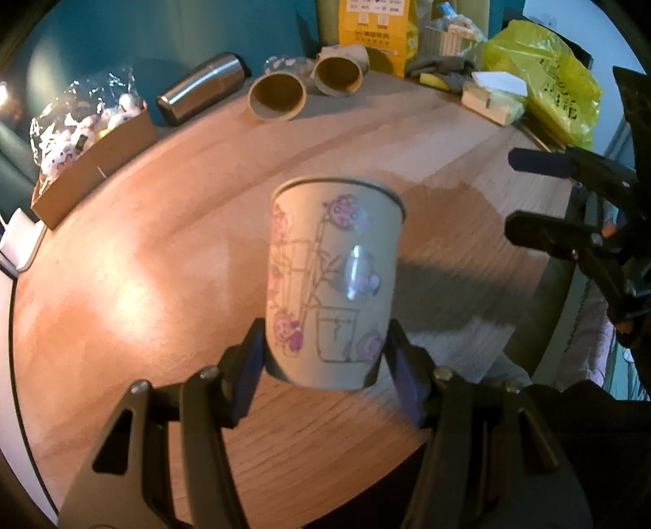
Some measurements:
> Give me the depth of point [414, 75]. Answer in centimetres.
Estimated at 34.6 centimetres.
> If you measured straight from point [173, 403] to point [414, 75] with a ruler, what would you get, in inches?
I'd say 21.2 inches.
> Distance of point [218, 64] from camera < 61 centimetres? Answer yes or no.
yes
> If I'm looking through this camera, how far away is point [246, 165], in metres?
Around 0.240 metres.
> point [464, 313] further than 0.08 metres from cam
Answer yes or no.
yes
